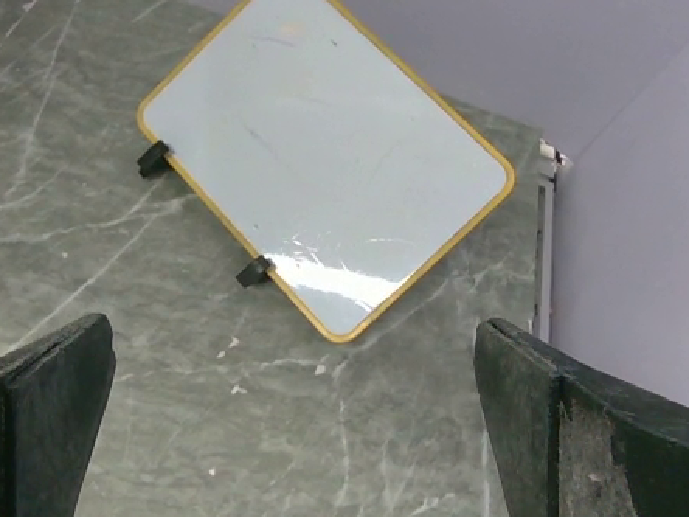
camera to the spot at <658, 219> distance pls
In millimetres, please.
550 mm
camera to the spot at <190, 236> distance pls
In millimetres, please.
554 mm
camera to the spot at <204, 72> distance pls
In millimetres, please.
559 mm
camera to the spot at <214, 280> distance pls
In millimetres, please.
541 mm
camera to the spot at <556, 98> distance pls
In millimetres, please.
702 mm
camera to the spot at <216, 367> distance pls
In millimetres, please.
503 mm
